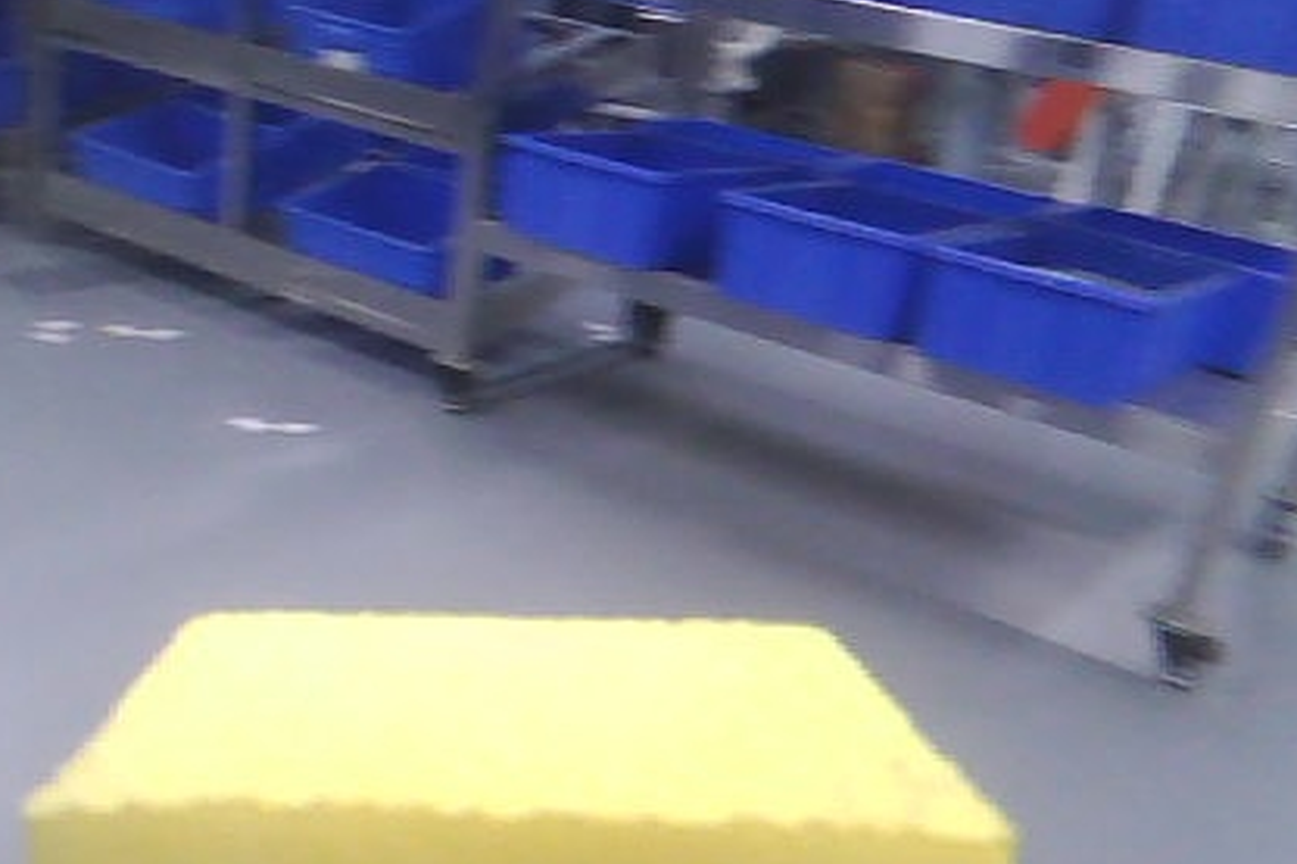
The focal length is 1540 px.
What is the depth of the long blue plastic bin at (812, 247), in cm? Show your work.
Actual size ≈ 34.1 cm
Endpoints: (720, 225), (923, 275)
Size in pixels = √((923 - 720)² + (275 - 225)²) = 209 px
Depth = focal length · actual size / size in pixels = 1540 · 34.1 / 209 = 251.3 cm
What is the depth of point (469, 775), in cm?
8.5
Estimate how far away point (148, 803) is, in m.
0.081
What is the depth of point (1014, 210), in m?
2.781
